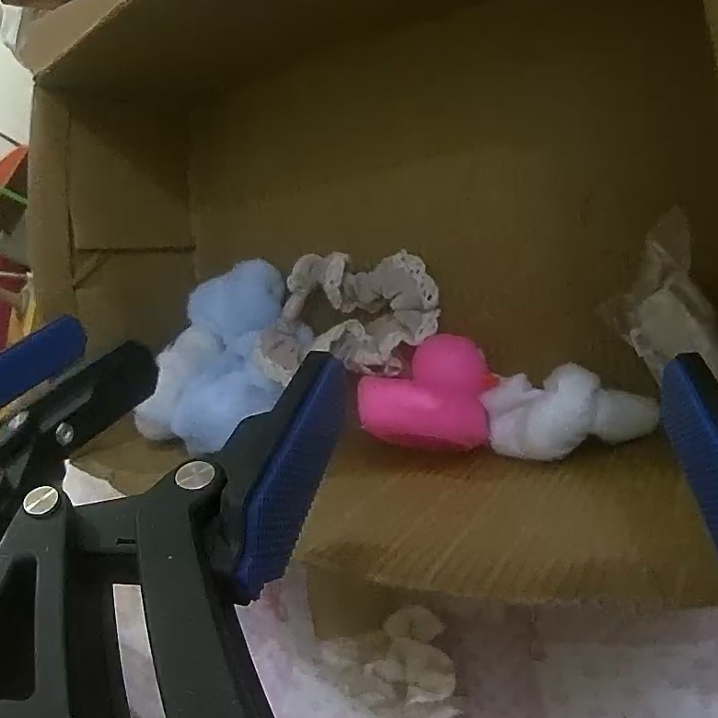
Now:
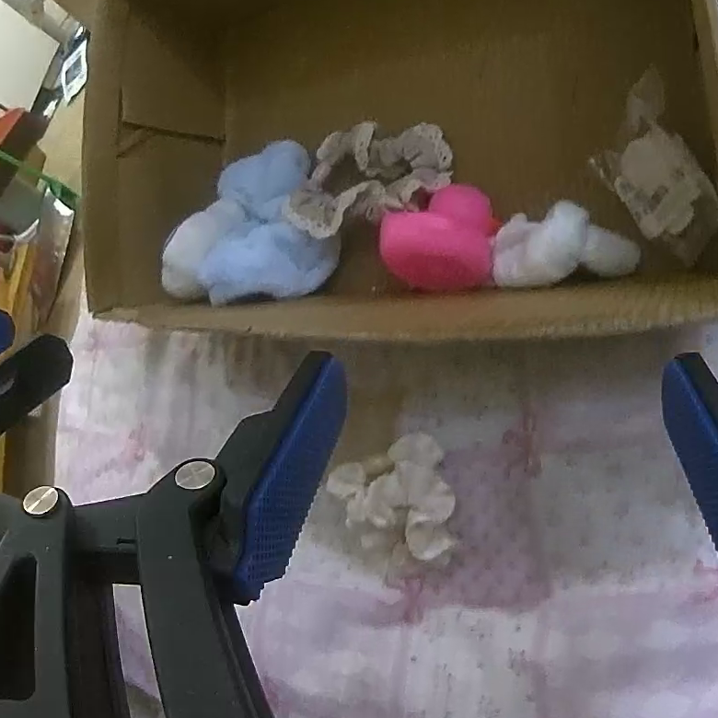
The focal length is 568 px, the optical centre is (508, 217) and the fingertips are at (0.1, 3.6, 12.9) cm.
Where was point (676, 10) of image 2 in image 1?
[704, 101]
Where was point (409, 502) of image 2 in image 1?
[409, 679]
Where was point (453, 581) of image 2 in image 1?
out of view
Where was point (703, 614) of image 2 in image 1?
out of view
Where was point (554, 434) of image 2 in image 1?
[560, 628]
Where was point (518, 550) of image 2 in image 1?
[524, 717]
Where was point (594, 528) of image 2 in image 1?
[602, 706]
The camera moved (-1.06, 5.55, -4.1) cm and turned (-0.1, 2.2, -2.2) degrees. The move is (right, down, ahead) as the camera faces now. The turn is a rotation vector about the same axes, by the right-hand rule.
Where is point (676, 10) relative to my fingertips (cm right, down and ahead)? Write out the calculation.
Match in image 1: (704, 101)
Lens distortion: too large to triangulate
Depth ≈ 22.7 cm
Right of the camera ≈ 7.3 cm
Down from the camera ≈ -9.0 cm
Offset = (right, down, depth) - fingertips = (7.3, -9.0, 22.7) - (0.1, 3.6, 12.9) = (7.2, -12.6, 9.8) cm
Between the fingers? no
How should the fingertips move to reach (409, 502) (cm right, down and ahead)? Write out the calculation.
Match in image 1: (409, 679)
Lens distortion: too large to triangulate
Depth ≈ 18.4 cm
Right of the camera ≈ -3.6 cm
Down from the camera ≈ 10.3 cm
Offset = (right, down, depth) - fingertips = (-3.6, 10.3, 18.4) - (0.1, 3.6, 12.9) = (-3.7, 6.7, 5.5) cm
Between the fingers? no
